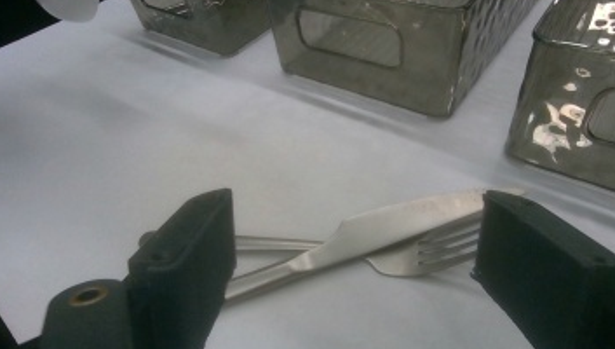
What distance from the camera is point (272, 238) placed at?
21.2 centimetres

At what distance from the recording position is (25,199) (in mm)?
269

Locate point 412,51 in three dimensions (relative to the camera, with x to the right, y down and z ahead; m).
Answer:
(0.064, -0.075, 0.230)

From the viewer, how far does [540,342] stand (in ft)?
0.247

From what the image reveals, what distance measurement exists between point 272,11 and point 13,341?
0.844 ft

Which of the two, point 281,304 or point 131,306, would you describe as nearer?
point 131,306

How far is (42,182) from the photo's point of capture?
0.913 ft

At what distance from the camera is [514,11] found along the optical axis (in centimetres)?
28.6

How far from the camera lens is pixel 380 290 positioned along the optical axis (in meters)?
0.181

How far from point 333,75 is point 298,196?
110mm

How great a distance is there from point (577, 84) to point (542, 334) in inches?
5.66

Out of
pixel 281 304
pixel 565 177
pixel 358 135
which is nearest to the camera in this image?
pixel 281 304

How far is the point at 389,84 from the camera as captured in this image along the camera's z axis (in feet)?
0.857

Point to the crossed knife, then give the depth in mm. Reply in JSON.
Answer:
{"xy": [389, 227], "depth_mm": 200}

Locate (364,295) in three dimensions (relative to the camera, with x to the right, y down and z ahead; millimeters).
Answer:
(28, 59, 181)

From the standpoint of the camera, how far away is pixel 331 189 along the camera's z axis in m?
0.230

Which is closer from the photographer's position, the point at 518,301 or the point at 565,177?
the point at 518,301

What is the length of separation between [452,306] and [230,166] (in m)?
0.161
